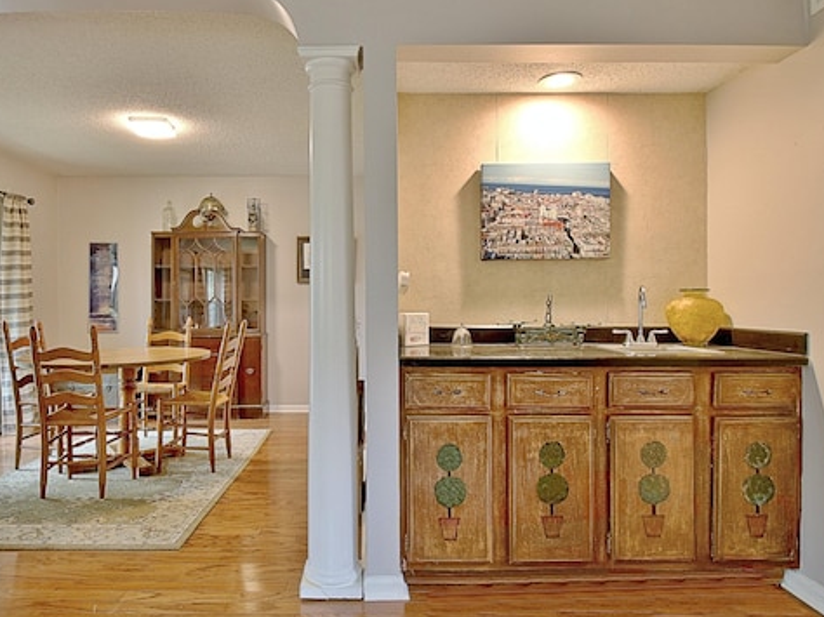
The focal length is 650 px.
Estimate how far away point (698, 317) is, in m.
2.951
